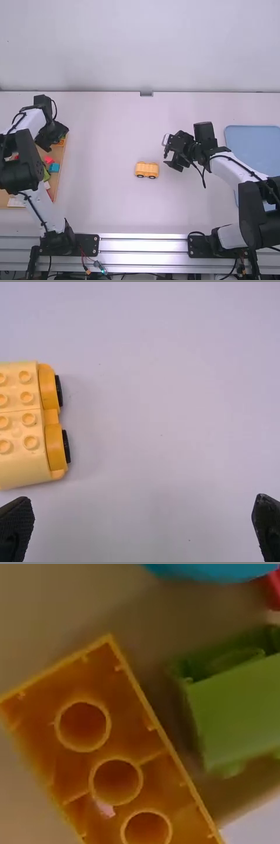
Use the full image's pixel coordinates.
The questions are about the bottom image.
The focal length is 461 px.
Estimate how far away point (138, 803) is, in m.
0.117
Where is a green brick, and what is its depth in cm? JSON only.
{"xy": [263, 697], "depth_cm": 10.0}
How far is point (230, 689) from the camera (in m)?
0.099
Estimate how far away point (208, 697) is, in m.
0.100
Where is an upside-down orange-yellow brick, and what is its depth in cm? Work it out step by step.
Pixel: (112, 773)
Opposite edges: (57, 807), (170, 743)
Size in pixels = √((170 - 57)² + (807 - 743)²) = 130 px
True size ≈ 3.2 cm
Distance from the camera = focal length · true size / size in pixels = 461 · 3.2 / 130 = 11.3 cm
